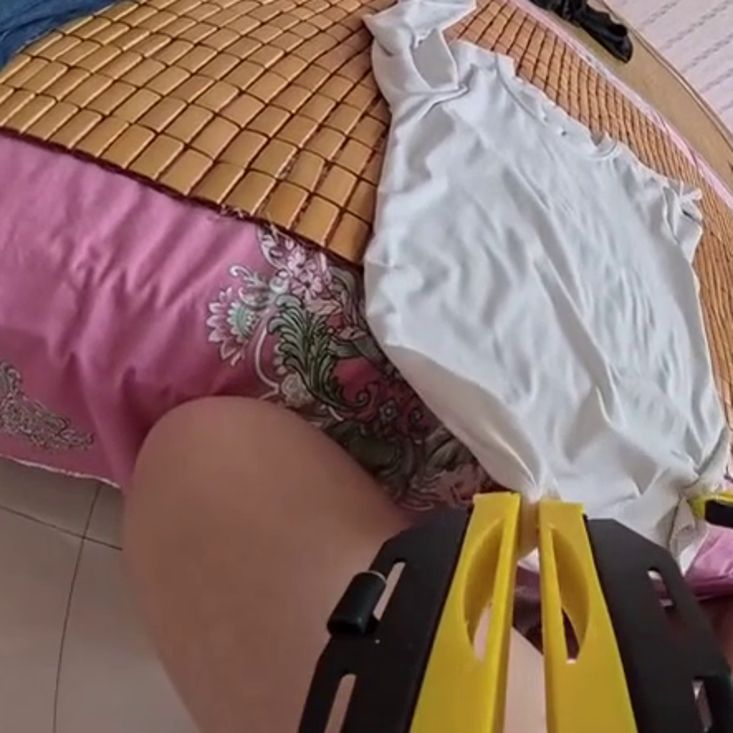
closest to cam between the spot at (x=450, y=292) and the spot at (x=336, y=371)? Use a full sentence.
In the comparison between the spot at (x=450, y=292) and the spot at (x=336, y=371), the closer to the camera is the spot at (x=336, y=371).
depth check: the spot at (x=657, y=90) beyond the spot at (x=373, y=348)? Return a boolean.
True
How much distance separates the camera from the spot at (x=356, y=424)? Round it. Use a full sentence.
From where the picture was taken, the spot at (x=356, y=424) is about 30 cm away.
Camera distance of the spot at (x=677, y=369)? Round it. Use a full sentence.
The estimated depth of the spot at (x=677, y=369) from the camera is 45 cm.
